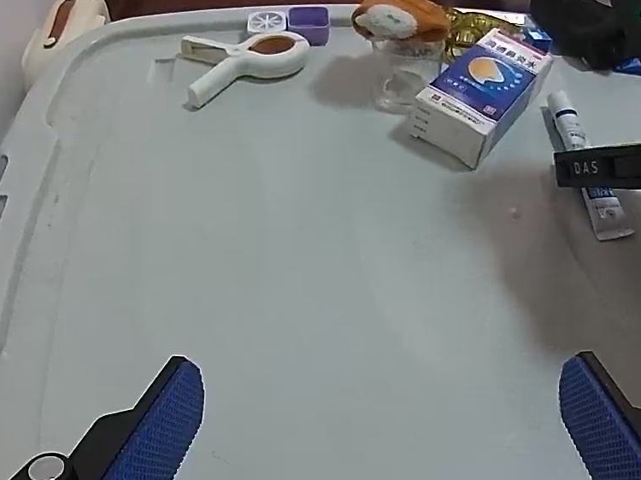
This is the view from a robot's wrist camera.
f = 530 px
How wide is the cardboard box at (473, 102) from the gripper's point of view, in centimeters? ~5.5 cm.
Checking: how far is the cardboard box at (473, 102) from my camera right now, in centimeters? ~31.5 cm.
